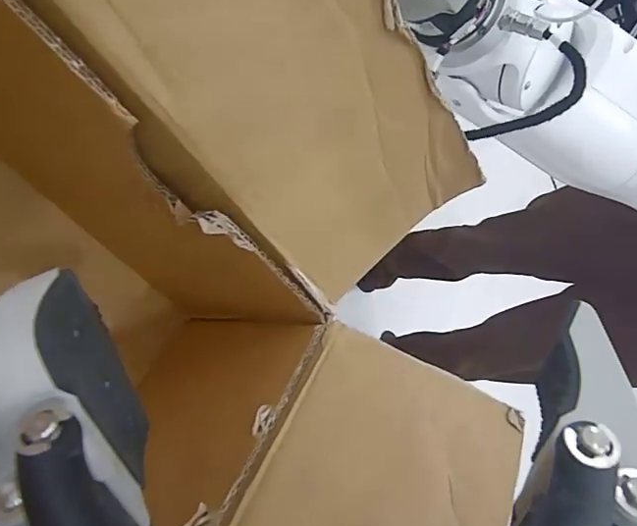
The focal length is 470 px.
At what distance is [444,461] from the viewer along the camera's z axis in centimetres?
18.6

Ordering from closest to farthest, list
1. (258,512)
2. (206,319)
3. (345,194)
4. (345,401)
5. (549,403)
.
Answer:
1. (549,403)
2. (258,512)
3. (345,401)
4. (345,194)
5. (206,319)

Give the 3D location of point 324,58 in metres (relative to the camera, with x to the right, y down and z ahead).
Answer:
(0.003, -0.089, 0.207)

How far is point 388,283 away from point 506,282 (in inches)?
35.43

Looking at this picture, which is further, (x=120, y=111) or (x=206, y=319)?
(x=206, y=319)

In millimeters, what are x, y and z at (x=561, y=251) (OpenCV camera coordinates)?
(444, -21, 842)

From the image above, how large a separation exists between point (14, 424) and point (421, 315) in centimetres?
155.2

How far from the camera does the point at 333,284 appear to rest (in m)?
0.235

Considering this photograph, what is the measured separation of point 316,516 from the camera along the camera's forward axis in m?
0.169

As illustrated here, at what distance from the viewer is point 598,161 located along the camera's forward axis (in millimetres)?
367

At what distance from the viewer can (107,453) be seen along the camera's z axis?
83 mm

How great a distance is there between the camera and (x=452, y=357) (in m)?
1.048

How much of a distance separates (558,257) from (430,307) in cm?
78.2

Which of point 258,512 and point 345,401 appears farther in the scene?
point 345,401

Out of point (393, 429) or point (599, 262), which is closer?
point (393, 429)

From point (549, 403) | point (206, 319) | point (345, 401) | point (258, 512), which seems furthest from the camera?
point (206, 319)

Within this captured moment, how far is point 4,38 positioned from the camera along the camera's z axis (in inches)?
6.72

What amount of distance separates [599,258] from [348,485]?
30.36 inches

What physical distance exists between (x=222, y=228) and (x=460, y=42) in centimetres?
20.0

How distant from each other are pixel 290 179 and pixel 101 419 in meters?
0.145

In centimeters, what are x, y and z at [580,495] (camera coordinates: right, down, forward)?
(4.1, 3.6, 6.9)

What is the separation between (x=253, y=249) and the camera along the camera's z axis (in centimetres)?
21.1

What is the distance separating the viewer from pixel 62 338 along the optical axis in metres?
0.092
